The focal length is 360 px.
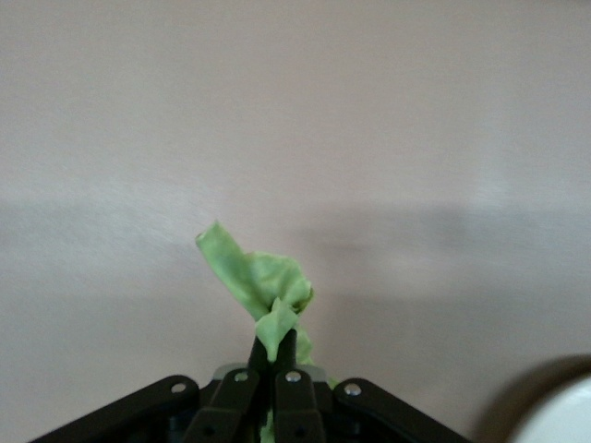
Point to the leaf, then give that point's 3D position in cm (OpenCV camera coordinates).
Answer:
[259, 286], at (-1.6, 2.5, 14.7)

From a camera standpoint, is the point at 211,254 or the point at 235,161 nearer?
the point at 211,254

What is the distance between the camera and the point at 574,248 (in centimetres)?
25.6

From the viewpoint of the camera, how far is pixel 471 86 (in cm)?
25.5

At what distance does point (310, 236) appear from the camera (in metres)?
0.25

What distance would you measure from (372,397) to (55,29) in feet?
1.01

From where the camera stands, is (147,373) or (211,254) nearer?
(211,254)

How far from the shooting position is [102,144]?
25.2 centimetres

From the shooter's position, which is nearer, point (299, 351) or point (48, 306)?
point (299, 351)

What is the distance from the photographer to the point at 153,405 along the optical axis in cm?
10.2

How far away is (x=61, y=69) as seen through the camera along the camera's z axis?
25.1 cm

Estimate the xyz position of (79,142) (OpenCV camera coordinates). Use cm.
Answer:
(-15.5, -5.9, 25.2)

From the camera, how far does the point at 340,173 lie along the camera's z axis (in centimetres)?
25.4

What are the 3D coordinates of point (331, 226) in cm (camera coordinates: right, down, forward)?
(2.4, 0.1, 25.4)

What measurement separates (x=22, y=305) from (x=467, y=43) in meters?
0.37

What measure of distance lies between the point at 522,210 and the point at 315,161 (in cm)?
15.3

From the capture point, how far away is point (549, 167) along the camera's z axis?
25.6 centimetres

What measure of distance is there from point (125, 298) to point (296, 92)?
190mm
